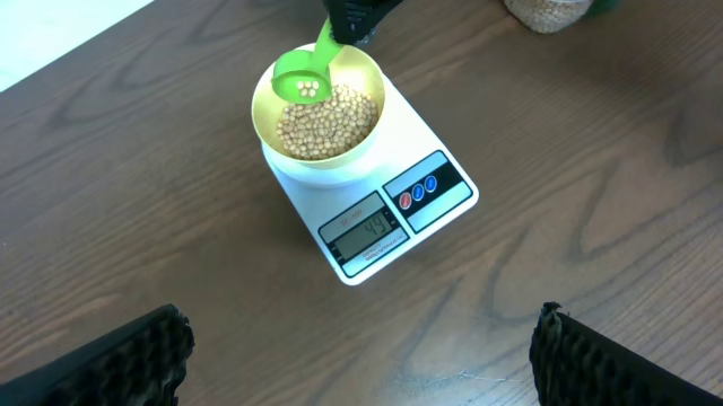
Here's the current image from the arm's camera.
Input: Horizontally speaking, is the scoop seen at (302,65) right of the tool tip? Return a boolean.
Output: False
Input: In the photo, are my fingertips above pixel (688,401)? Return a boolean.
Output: True.
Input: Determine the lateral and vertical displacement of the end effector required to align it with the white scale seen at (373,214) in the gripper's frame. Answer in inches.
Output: Right: 0.3 inches, down: 3.4 inches.
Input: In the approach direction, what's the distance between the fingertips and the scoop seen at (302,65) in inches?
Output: 8.1 inches.
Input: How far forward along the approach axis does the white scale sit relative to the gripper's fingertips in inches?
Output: 9.1 inches.
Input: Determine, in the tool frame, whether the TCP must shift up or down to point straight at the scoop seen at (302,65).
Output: Up.
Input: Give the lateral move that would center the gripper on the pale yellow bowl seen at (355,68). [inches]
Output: Left: 0.3 inches.
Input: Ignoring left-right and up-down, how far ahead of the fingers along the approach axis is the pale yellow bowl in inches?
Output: 11.4 inches.
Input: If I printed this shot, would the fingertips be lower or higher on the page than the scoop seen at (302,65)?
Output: Lower.
